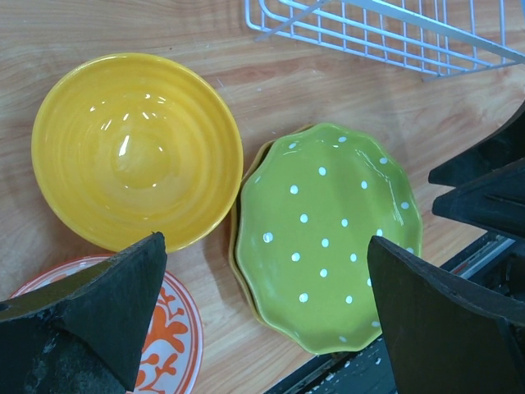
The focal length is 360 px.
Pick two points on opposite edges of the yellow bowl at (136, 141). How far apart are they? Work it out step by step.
Real size ≈ 12.5 cm
Edges: (32, 152), (242, 152)
Apparent size = 242 - 32 = 210 px
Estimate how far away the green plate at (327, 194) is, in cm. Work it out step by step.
Real size ≈ 18.9 cm
Edges: (277, 329), (372, 139)
Apparent size = sqrt((372 - 277)^2 + (329 - 139)^2) = 212 px
Depth = focal length * real size / apparent size = 360 * 18.9 / 212 = 32.1 cm
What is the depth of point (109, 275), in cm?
9.7
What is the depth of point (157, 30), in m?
0.276
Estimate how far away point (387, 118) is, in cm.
40.0
